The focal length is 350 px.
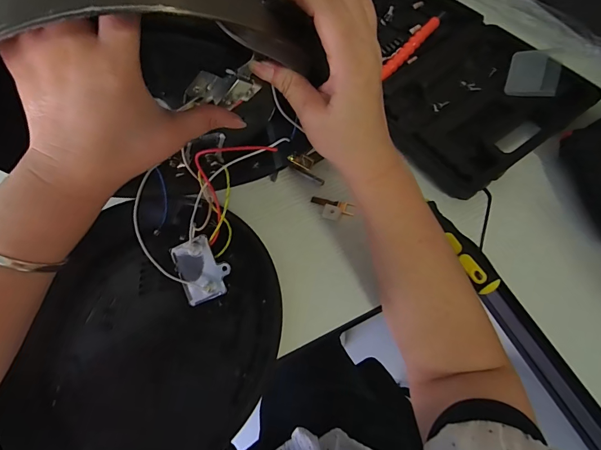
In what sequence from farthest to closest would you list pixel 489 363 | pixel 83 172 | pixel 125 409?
pixel 125 409 → pixel 489 363 → pixel 83 172

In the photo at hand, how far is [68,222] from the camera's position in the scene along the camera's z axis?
0.24 m

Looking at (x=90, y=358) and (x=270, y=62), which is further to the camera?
(x=90, y=358)

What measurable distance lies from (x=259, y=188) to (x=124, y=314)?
191 mm

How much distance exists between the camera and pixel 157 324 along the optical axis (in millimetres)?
355

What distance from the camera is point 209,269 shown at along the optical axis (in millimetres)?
350

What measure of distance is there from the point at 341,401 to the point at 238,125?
50.4cm

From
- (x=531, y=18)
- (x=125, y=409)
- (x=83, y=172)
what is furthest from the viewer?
(x=531, y=18)

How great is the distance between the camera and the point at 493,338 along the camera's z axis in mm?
283

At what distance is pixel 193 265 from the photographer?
0.35m

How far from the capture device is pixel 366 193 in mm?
255

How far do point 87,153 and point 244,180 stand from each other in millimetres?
209

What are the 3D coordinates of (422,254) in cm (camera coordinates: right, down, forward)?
(9.4, 2.3, 26.7)

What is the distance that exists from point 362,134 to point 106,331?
312 millimetres

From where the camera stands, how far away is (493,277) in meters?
0.31

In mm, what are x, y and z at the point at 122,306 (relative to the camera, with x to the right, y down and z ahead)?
(-178, 82, 369)

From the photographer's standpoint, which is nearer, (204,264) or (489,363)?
(489,363)

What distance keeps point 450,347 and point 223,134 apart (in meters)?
0.29

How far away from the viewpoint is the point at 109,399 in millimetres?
337

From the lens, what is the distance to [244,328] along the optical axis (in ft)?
1.11

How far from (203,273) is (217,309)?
38 millimetres

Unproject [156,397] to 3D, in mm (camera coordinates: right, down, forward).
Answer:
(-129, 156, 328)

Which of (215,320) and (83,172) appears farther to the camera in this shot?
(215,320)
